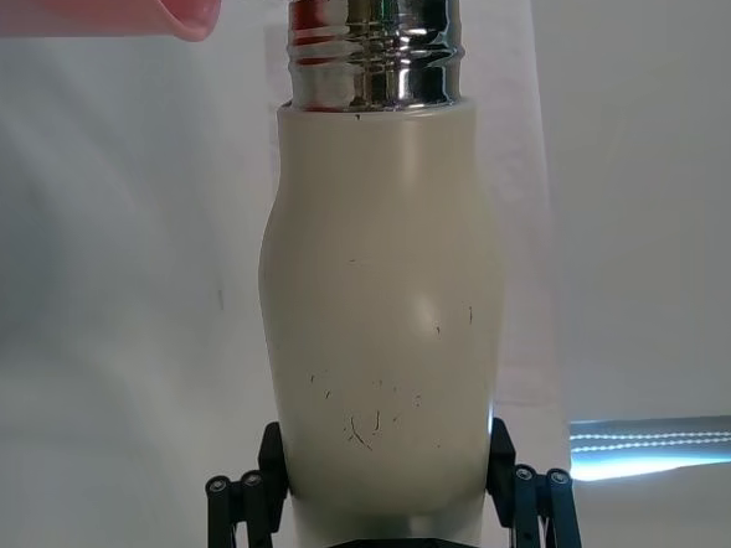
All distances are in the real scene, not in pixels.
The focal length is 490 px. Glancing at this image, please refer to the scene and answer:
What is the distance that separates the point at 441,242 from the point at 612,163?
0.65 meters

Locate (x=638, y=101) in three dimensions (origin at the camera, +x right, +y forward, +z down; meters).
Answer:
(0.363, 0.646, -0.231)

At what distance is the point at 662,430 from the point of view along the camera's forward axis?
0.73 metres

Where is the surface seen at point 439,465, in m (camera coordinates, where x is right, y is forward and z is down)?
(0.021, 0.135, 0.053)

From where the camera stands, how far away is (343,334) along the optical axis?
115mm

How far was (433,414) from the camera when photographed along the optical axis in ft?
0.41

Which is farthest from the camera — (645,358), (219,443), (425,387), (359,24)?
(645,358)

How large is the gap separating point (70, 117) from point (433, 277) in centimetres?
16.8

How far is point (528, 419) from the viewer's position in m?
0.53

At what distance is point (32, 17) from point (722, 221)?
80.5 centimetres

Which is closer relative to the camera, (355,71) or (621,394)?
(355,71)

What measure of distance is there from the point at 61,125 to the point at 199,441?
0.620 feet

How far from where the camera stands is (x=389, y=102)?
0.10 metres

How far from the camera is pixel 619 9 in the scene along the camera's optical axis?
0.63 meters

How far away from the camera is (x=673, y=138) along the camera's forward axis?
654mm

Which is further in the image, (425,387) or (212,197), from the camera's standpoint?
(212,197)

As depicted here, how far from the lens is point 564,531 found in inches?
5.18

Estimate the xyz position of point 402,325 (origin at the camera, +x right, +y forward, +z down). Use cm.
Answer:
(0.9, 11.2, 1.2)

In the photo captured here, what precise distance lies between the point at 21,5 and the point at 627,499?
891mm

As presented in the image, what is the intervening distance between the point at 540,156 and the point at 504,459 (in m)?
0.48

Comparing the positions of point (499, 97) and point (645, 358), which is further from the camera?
point (645, 358)

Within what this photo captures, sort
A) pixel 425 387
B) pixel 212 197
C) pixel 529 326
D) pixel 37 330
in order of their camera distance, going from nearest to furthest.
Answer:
pixel 425 387
pixel 37 330
pixel 212 197
pixel 529 326

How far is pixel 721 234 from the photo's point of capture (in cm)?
67.5
